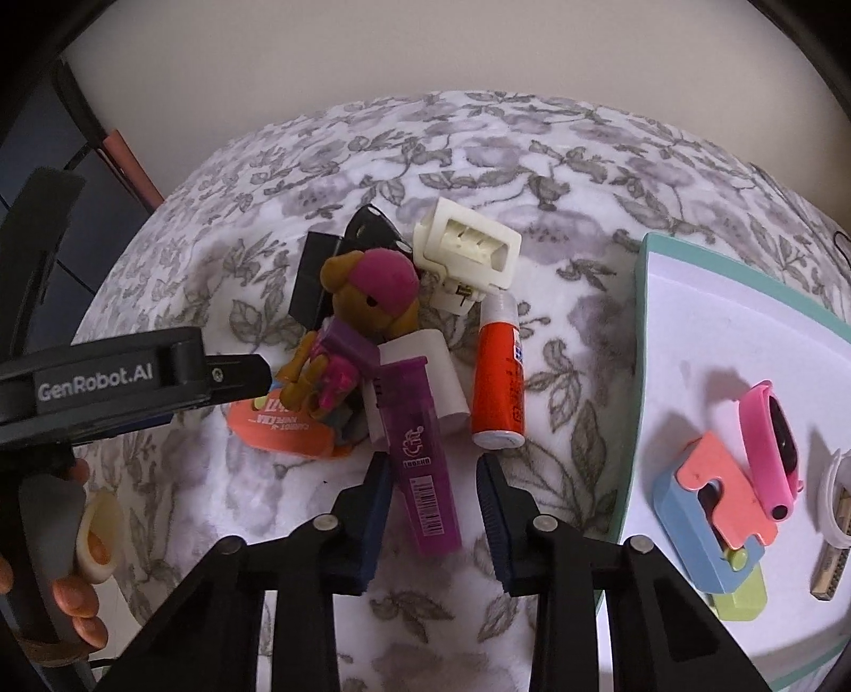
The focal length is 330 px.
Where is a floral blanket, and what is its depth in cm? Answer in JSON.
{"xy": [532, 160], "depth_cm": 21.3}
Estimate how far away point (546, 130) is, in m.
0.24
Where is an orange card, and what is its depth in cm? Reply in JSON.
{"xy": [277, 426], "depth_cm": 14.0}
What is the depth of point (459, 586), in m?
0.12
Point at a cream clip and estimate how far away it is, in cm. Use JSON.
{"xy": [468, 248], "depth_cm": 15.6}
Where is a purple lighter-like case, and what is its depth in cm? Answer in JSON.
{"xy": [423, 458], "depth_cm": 11.2}
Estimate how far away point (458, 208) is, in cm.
14.4
